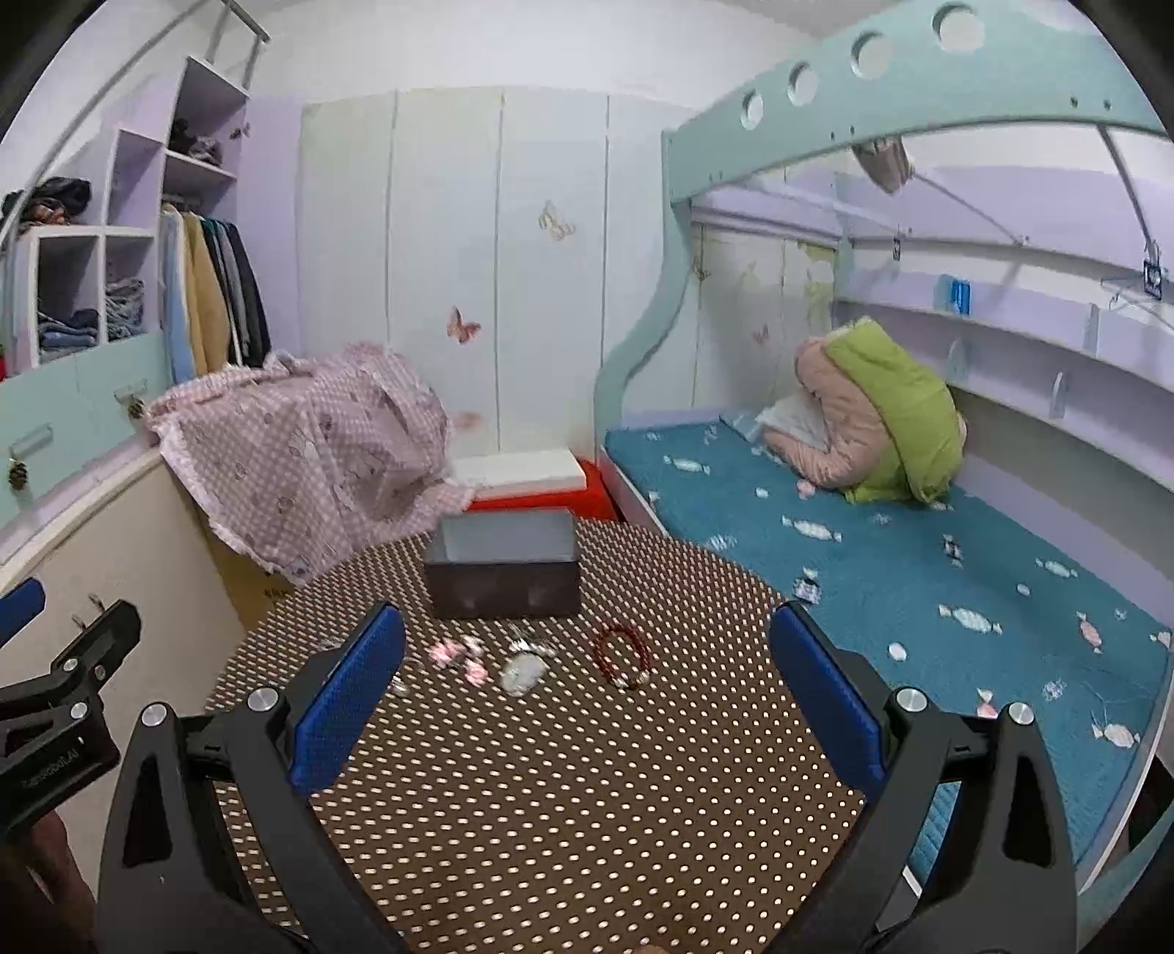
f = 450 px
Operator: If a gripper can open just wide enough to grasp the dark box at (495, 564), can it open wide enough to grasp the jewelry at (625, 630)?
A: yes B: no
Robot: A: yes
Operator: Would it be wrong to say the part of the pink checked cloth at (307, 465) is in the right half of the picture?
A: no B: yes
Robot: B: yes
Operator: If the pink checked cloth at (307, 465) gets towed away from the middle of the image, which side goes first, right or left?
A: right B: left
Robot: B: left
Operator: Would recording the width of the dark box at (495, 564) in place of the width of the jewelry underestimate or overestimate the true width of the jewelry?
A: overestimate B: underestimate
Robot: A: overestimate
